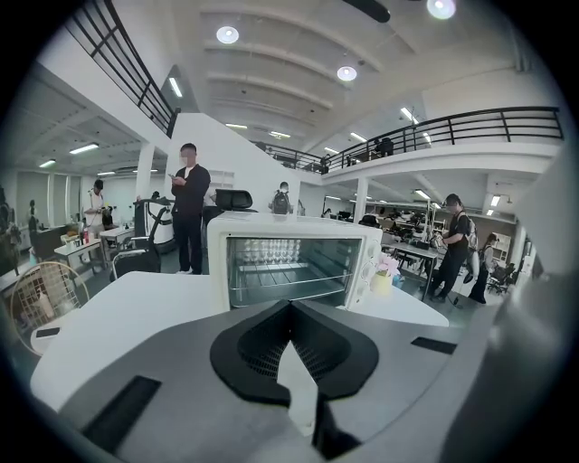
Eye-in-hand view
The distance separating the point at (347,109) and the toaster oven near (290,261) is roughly 699 cm.
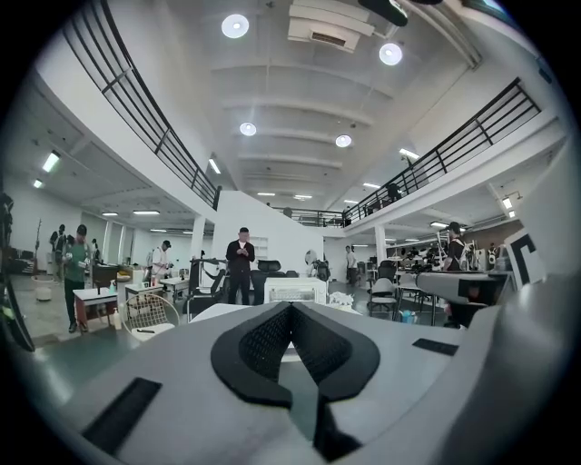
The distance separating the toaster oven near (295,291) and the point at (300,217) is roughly 629 cm.
